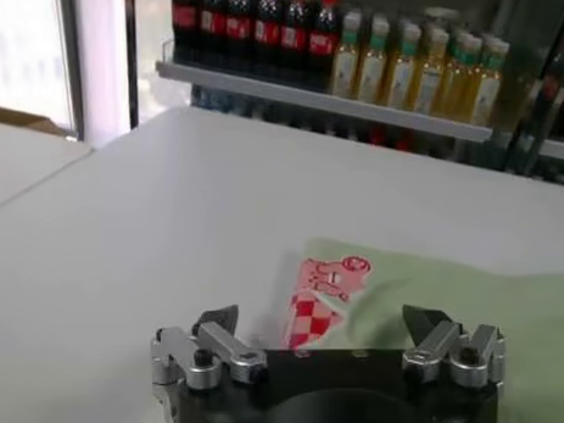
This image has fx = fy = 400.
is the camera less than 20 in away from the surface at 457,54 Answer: No.
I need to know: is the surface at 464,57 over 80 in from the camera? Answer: No.
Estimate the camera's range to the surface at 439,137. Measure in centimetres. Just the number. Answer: 124.3
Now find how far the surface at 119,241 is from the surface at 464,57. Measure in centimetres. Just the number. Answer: 96.0
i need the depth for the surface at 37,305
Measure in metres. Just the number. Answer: 0.240
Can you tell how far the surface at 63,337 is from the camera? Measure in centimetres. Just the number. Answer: 22.4
